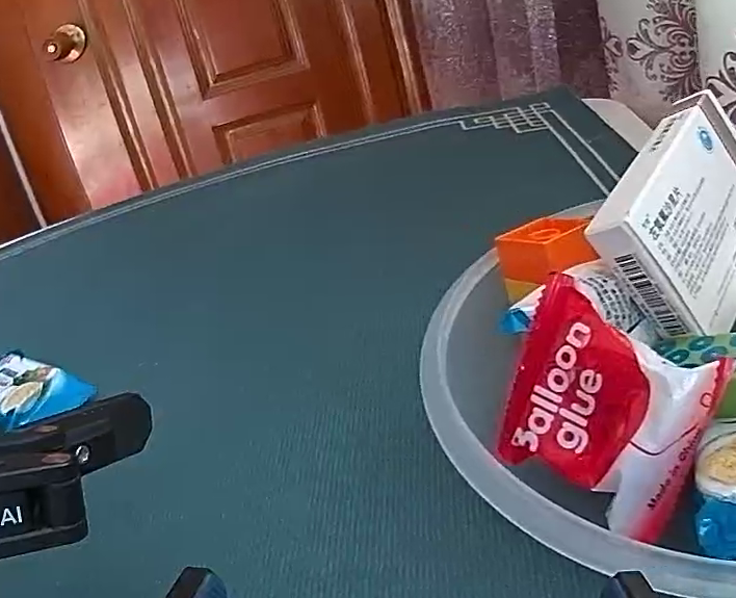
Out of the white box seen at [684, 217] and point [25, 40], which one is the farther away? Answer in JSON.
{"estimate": "point [25, 40]"}
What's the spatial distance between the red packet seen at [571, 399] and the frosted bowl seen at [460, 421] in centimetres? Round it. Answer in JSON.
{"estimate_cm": 4}
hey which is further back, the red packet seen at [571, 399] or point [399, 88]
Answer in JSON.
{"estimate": "point [399, 88]"}
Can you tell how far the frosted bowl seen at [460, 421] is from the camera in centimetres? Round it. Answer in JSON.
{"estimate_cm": 19}
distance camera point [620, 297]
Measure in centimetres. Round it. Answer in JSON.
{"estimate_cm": 21}
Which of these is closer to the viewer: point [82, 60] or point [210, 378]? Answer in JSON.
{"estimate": "point [210, 378]"}
